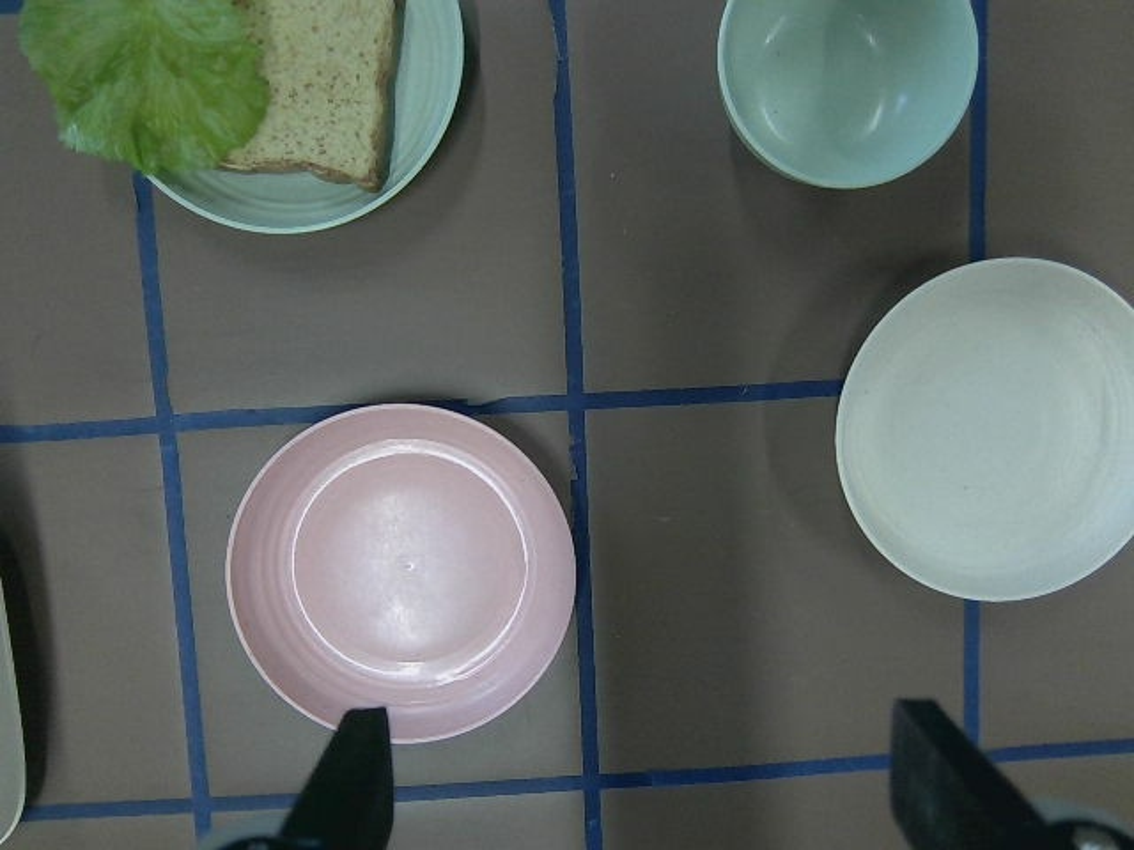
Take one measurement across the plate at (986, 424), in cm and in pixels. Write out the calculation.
Actual span: about 19.9 cm
Opposite edges: (985, 261), (985, 599)
Span in pixels = 599 - 261 = 338 px
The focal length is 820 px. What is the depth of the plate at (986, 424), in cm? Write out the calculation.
Depth = focal length * actual span / span in pixels = 820 * 19.9 / 338 = 48.3 cm
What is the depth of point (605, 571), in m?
0.505
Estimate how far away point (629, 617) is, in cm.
50.8
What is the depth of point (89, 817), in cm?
50.9
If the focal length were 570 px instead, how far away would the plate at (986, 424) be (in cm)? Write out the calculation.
Depth = focal length * actual span / span in pixels = 570 * 19.9 / 338 = 33.6 cm
